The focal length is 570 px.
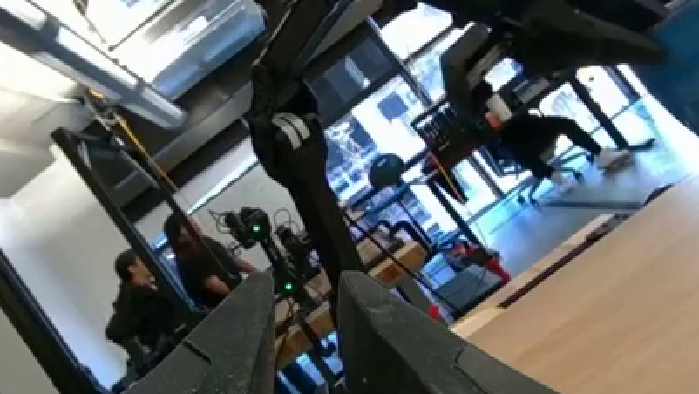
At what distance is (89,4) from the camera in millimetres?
2836

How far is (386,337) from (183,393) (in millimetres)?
32

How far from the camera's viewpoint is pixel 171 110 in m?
3.491

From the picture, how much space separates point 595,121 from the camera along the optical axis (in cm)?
374.3

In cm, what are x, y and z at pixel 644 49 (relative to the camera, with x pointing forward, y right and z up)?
(36.2, 17.1, 8.6)

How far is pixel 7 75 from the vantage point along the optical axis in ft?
9.085

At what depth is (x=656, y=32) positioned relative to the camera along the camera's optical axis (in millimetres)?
357

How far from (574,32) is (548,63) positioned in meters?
0.027

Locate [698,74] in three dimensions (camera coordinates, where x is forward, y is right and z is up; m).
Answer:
(0.360, 0.199, 0.071)

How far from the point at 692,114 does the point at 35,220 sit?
3.862 metres

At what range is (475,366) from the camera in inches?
2.87

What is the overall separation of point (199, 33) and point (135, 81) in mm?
505

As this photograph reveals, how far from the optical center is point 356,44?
12.885 feet

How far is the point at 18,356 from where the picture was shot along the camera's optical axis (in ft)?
9.336

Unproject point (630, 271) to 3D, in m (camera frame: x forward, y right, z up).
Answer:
(0.313, 0.142, -0.039)

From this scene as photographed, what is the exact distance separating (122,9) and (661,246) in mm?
3202

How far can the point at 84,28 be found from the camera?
9.347 feet
